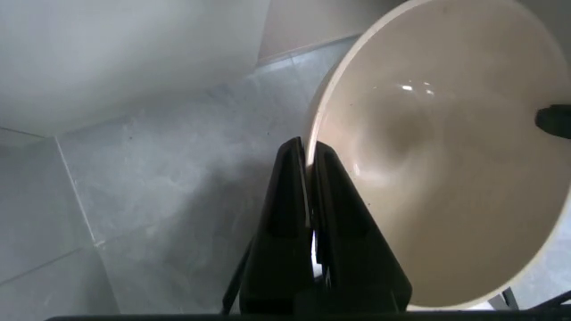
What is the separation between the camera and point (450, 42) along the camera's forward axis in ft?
0.463

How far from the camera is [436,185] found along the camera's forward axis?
17.5 centimetres

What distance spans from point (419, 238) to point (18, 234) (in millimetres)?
535

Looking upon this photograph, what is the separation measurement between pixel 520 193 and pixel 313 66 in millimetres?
615

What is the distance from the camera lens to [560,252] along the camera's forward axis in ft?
2.496

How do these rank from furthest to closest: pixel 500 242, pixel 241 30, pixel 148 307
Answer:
pixel 148 307, pixel 241 30, pixel 500 242

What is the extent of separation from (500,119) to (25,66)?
0.406 metres

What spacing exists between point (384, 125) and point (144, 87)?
404mm

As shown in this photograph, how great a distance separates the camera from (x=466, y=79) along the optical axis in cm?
15.5

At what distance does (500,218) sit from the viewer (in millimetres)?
156

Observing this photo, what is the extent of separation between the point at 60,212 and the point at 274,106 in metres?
0.482

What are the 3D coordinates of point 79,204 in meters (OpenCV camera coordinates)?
(-0.433, 0.088, 0.602)

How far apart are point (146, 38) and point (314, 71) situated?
460mm

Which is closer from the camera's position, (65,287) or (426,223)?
(426,223)

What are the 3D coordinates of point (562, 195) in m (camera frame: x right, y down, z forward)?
(0.135, 0.016, 0.139)

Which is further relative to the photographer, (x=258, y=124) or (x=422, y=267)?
(x=258, y=124)

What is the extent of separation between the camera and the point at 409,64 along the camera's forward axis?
15.3 centimetres

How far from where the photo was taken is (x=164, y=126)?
0.641m

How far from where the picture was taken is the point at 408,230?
0.171 m

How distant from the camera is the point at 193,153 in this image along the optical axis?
2.138 feet

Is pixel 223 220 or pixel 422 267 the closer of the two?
pixel 422 267

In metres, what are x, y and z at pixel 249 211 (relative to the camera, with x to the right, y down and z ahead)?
(-0.085, 0.113, 0.675)

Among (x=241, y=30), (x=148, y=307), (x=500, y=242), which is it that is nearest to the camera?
(x=500, y=242)
